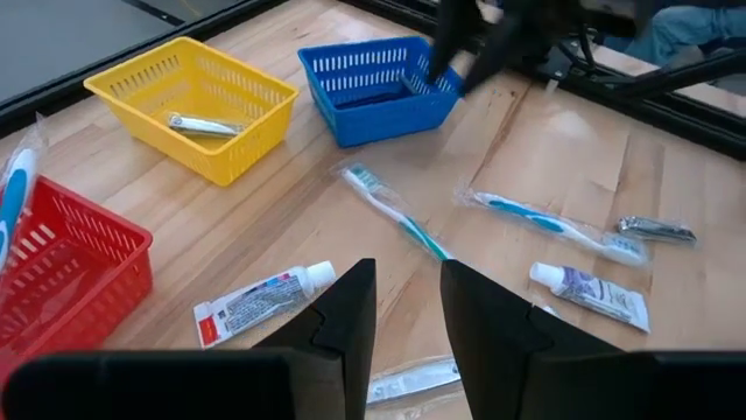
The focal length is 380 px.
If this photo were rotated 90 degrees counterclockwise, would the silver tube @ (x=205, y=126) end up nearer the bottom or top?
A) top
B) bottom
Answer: B
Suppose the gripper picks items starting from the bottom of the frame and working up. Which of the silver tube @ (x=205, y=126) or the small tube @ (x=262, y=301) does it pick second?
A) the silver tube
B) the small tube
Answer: A
